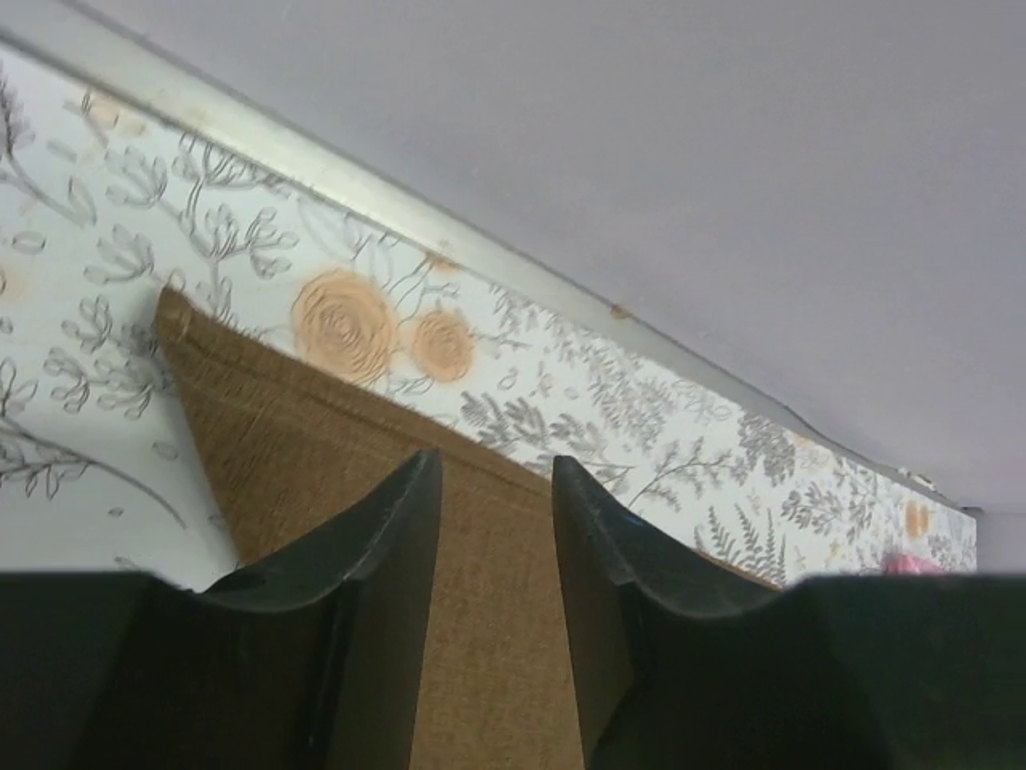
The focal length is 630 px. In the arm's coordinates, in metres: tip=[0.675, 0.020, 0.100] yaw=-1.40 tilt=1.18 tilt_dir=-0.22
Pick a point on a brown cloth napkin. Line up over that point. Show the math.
Brown cloth napkin: pixel (294, 441)
Spot straight below the gripper: (339, 470)
Offset right in the image ≈ -0.016 m
Offset up in the image ≈ 0.008 m
Image right, in the arm's axes = (cos(yaw), sin(yaw)) = (cos(-1.40), sin(-1.40)) = (0.170, -0.985)
Image up, in the arm's axes = (-sin(yaw), cos(yaw)) = (0.985, 0.170)
Move = offset right × image right + offset up × image up = -0.016 × (0.170, -0.985) + 0.008 × (0.985, 0.170) = (0.005, 0.017) m
Target = tip + move = (0.675, 0.020) + (0.005, 0.017) = (0.680, 0.037) m
Length of the move = √(0.005² + 0.017²) = 0.018 m
Lined up before moving (within 0.02 m)? 0.018 < 0.02, so yes
